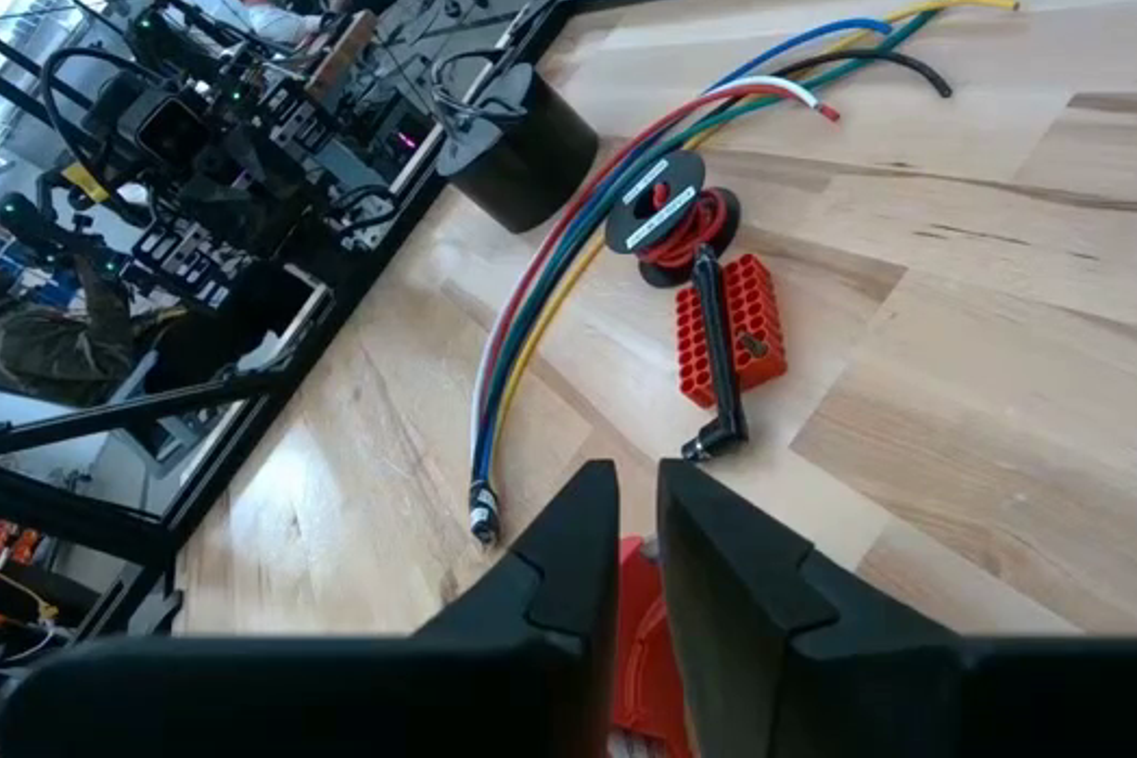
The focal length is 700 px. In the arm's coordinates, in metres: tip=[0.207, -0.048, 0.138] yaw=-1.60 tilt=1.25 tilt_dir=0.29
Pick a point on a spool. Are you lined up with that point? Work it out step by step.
Spool: at (673, 216)
Where the gripper would land, going straight down: (997, 706)
Error right in the picture ≈ -0.052 m
Error up in the picture ≈ 0.237 m
Picture right, in the arm's axes = (cos(yaw), sin(yaw)) = (cos(-1.60), sin(-1.60)) = (-0.029, -1.000)
Picture up, in the arm's axes = (-sin(yaw), cos(yaw)) = (1.000, -0.029)
Move = error right × picture right + error up × picture up = -0.052 × (-0.029, -1.000) + 0.237 × (1.000, -0.029) = (0.239, 0.045) m
Goal = tip + move = (0.207, -0.048) + (0.239, 0.045) = (0.446, -0.003) m
Distance to move = √(0.239² + 0.045²) = 0.243 m
Lined up (within 0.02 m)? 0.243 ≥ 0.02, so no
